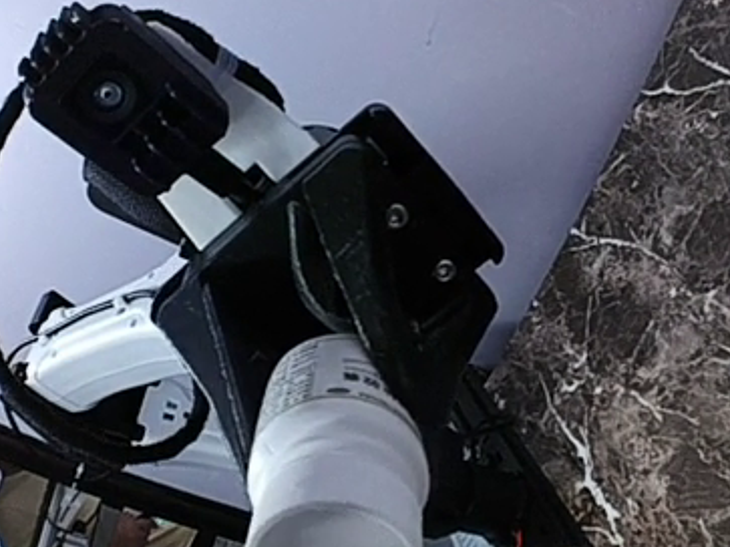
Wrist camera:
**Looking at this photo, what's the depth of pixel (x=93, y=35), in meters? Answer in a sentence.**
Seen from the camera, pixel (x=93, y=35) lies at a depth of 0.151 m.

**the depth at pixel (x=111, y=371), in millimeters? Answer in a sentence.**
In this image, the depth of pixel (x=111, y=371) is roughly 409 mm.

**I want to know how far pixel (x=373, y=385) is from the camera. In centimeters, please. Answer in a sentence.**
From where the picture was taken, pixel (x=373, y=385) is about 13.0 cm away.

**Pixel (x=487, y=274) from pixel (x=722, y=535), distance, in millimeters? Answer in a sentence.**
The distance of pixel (x=487, y=274) from pixel (x=722, y=535) is about 417 mm.

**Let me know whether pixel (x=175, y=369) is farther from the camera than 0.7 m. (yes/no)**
no

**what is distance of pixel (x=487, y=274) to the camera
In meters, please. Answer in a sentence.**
In camera coordinates, pixel (x=487, y=274) has a depth of 0.750 m.

